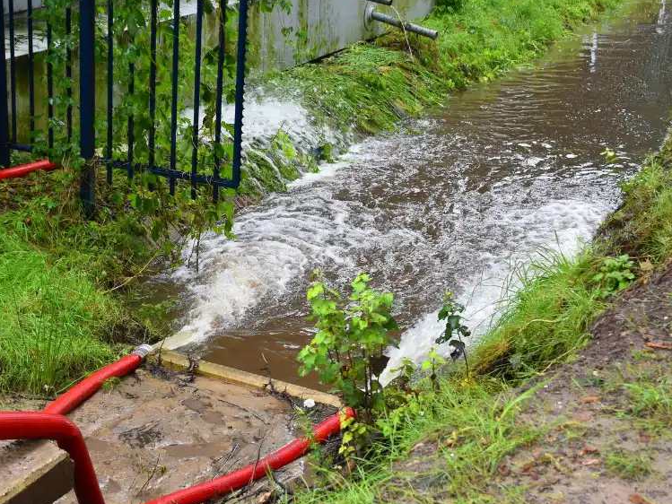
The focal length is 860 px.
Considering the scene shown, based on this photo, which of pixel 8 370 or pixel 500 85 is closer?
pixel 8 370

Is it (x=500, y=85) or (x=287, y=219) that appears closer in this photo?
(x=287, y=219)

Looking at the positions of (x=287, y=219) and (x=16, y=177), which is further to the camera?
(x=287, y=219)

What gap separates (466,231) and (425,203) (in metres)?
0.68

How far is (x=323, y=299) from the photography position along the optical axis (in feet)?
10.9

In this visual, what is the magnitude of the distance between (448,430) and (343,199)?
4192 millimetres

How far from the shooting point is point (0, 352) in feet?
12.6

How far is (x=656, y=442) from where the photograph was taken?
112 inches

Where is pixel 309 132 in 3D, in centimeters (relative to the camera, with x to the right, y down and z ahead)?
(-25, -111, 803)

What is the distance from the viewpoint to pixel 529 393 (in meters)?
3.21

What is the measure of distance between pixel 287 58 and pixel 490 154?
2.34 metres

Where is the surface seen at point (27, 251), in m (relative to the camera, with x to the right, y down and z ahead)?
(-1.75, 0.00, 4.81)

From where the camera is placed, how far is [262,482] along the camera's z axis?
10.6 feet

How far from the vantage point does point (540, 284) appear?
15.1 ft

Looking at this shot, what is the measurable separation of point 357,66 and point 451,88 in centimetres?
160

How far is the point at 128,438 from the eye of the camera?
11.7 feet

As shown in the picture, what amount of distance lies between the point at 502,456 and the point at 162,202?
3.07m

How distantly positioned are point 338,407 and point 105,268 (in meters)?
1.96

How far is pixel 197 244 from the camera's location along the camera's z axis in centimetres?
532

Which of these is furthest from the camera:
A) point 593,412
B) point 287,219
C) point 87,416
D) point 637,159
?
point 637,159

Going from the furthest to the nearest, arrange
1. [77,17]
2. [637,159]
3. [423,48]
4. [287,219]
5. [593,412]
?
[423,48]
[637,159]
[287,219]
[77,17]
[593,412]

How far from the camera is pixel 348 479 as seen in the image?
10.1 ft

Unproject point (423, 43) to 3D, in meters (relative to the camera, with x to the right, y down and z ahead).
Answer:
(1.09, -2.62, 10.96)
